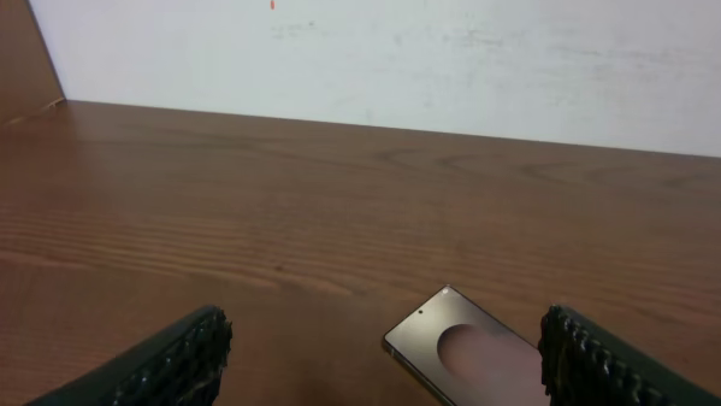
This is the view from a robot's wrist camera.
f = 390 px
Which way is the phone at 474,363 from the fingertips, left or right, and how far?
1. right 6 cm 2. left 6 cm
1. right 6 cm
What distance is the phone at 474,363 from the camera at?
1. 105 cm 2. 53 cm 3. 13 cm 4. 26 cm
4. 26 cm
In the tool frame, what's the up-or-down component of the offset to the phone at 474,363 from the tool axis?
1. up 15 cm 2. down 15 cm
2. down 15 cm
